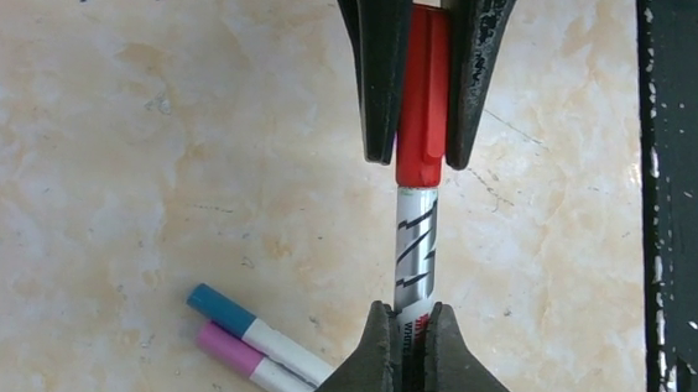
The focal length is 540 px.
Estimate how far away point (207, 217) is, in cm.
25.7
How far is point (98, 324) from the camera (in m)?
0.24
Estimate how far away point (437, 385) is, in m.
0.09
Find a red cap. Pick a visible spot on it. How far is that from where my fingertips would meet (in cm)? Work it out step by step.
Where the fingertips would meet: pixel (417, 319), depth ~ 14.9 cm
Red cap: pixel (425, 98), depth ~ 11.6 cm
Ahead = object depth - fingertip depth = 11.6 - 14.9 = -3.3 cm
Right of the fingertips ~ 0.2 cm
Down from the fingertips ~ -5.2 cm
Distance = sqrt(ahead**2 + right**2 + down**2) = sqrt((-3.3)**2 + 0.2**2 + (-5.2)**2) = 6.2 cm
